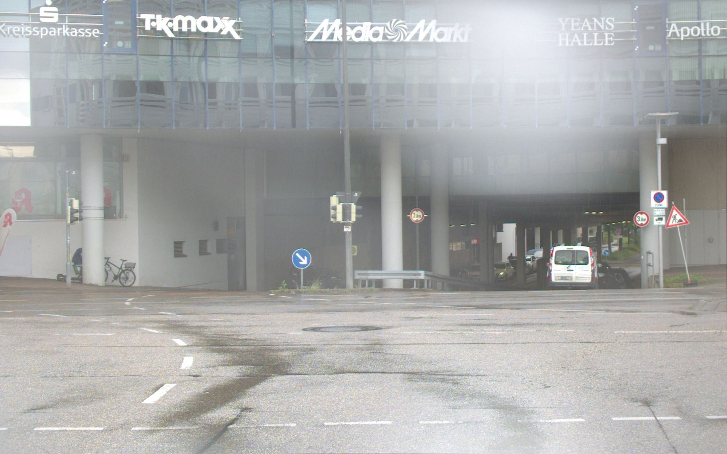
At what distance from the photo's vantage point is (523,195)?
67150 millimetres

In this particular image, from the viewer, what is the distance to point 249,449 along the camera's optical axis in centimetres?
866

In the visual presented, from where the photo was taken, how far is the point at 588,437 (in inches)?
353

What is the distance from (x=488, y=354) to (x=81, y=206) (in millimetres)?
30939

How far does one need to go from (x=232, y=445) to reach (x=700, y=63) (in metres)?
41.3

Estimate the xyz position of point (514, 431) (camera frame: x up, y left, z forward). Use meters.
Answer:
(-1.49, -1.10, 9.31)

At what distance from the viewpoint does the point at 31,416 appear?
10.5 m

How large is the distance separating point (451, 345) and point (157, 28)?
1183 inches

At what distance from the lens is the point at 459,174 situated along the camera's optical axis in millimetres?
57762

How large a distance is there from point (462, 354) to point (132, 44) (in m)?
31.4

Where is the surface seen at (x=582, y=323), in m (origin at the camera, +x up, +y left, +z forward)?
(-1.56, -3.44, 20.10)

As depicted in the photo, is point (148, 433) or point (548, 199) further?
point (548, 199)

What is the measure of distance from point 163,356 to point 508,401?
591 cm

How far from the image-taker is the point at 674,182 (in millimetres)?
54408

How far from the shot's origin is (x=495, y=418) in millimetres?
9804

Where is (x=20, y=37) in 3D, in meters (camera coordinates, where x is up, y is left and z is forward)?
(6.16, 11.39, 43.38)

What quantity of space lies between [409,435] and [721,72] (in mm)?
40619

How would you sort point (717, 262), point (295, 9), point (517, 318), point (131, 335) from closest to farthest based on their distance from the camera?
point (131, 335) → point (517, 318) → point (295, 9) → point (717, 262)

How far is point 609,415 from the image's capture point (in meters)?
9.87

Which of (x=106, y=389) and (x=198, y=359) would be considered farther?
(x=198, y=359)

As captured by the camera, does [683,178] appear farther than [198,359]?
Yes

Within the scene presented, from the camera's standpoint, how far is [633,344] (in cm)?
1640

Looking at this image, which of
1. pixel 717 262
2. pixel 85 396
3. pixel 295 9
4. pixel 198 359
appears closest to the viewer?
pixel 85 396
